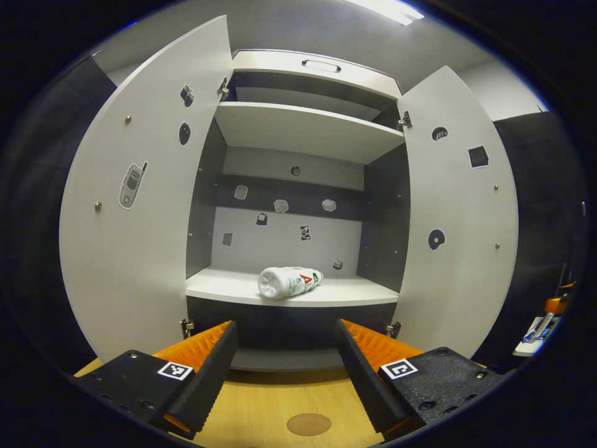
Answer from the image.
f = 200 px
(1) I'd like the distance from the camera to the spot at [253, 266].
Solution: 65.4 cm
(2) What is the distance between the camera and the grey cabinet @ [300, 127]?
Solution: 46.3 cm
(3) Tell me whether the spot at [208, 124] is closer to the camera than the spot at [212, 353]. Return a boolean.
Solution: False
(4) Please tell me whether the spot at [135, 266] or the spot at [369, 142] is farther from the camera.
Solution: The spot at [369, 142]
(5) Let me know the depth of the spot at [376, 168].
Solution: 60.4 cm
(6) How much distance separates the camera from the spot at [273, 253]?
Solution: 67.2 cm
